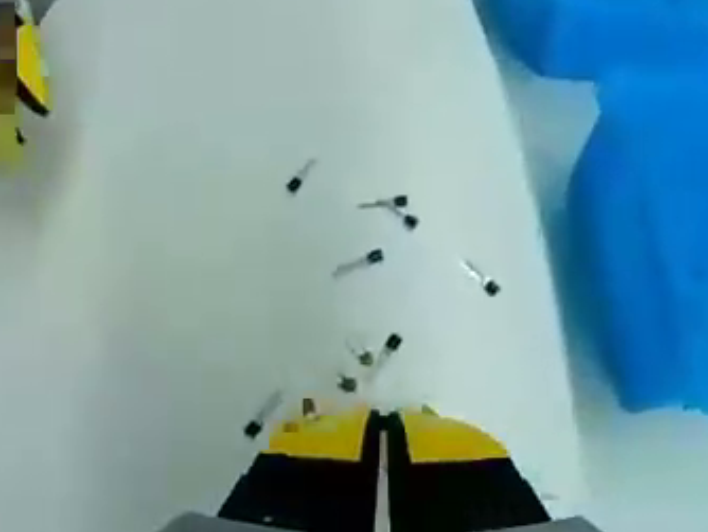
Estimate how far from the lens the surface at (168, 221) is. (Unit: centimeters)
The surface at (168, 221) sits about 17.7cm away.

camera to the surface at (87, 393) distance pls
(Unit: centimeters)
The depth is 14.9cm.

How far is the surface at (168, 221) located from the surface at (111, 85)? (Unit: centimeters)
~11.1cm

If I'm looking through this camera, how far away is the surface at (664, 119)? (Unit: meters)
I'd say 0.135m.

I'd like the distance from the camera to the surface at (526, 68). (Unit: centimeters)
Approximately 20.2cm.

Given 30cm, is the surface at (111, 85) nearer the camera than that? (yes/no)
Yes.

